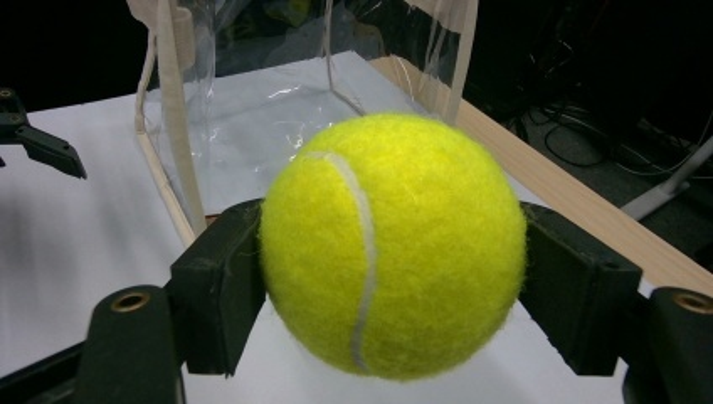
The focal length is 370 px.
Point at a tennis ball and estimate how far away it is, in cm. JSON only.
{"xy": [392, 226], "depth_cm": 5.6}
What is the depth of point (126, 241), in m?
0.298
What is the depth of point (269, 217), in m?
0.071
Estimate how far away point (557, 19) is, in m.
1.573
